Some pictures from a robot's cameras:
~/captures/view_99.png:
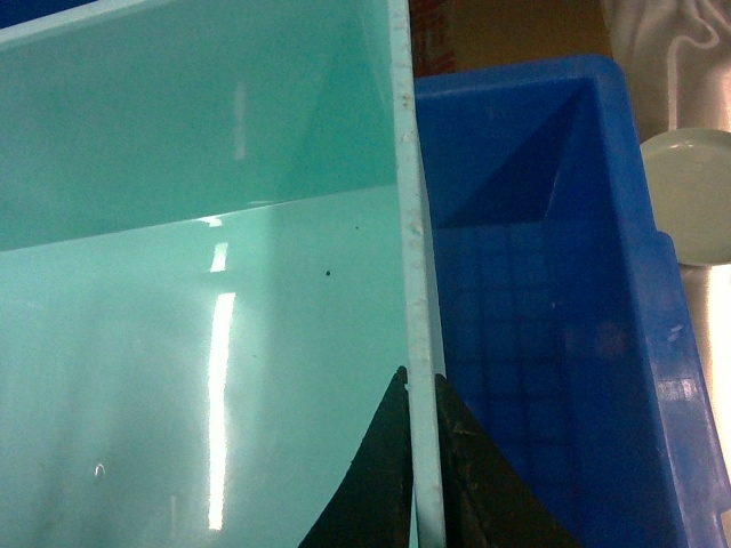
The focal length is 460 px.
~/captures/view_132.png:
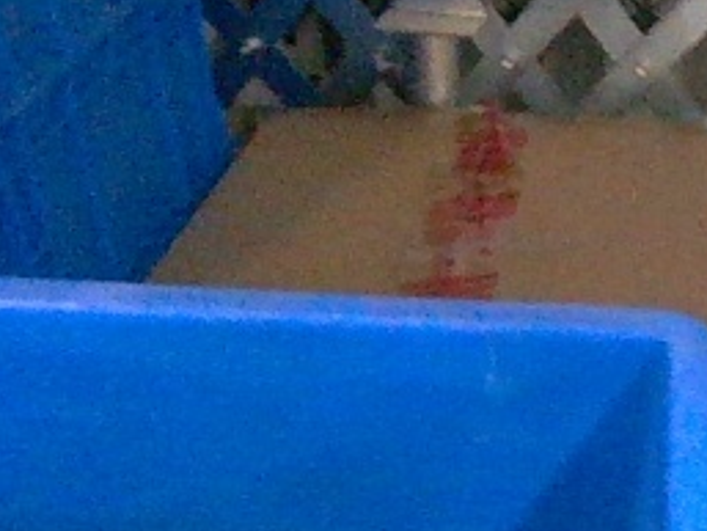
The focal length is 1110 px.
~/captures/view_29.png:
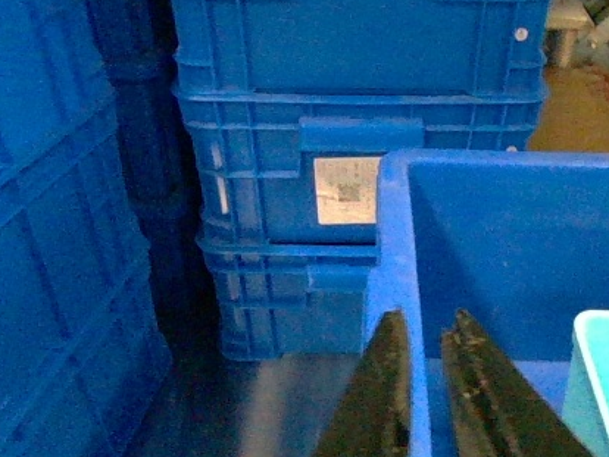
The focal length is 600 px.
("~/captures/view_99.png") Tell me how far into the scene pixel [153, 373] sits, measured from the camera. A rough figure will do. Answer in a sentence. Relative to the camera, pixel [153, 373] sits at a depth of 19 cm.
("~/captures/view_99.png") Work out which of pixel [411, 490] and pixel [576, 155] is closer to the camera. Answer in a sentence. Looking at pixel [411, 490] and pixel [576, 155], the camera sits closer to pixel [411, 490].
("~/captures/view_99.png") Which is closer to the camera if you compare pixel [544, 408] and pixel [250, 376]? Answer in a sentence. Looking at pixel [544, 408] and pixel [250, 376], the camera sits closer to pixel [250, 376].
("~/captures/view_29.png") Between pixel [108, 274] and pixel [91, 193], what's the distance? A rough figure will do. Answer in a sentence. The direct distance between pixel [108, 274] and pixel [91, 193] works out to 7 cm.
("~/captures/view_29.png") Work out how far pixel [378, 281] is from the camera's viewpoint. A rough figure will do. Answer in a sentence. Pixel [378, 281] lies at roughly 27 cm from the camera.
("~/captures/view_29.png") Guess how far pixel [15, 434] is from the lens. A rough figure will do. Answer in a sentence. Measured from the camera, pixel [15, 434] is 43 cm away.
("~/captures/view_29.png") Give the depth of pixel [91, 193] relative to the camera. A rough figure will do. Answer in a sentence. The camera sees pixel [91, 193] at a depth of 50 cm.
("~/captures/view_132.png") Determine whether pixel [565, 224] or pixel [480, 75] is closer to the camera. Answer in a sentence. In the depth comparison of pixel [565, 224] and pixel [480, 75], the closer one is pixel [565, 224].
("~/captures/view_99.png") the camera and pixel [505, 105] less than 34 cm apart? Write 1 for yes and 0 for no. 1
